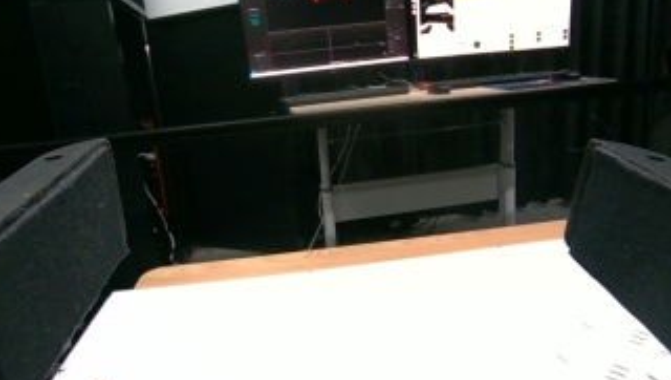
The distance between the lens and the white table at (370, 343) is 1.2ft.
Between the point at (170, 194) and the point at (80, 347), the one lying at greater depth is the point at (170, 194).
From the viewpoint of this photo, the point at (212, 101) is 6.6ft away.
The real-world distance between the point at (152, 24) and the point at (485, 135) is approximately 5.5ft.
Between the point at (152, 24) and the point at (485, 135), the one that lies farther from the camera is the point at (485, 135).
Measured from the camera, the point at (487, 59) is 6.5ft away.
In camera coordinates, the point at (112, 124) has a depth of 4.7ft.
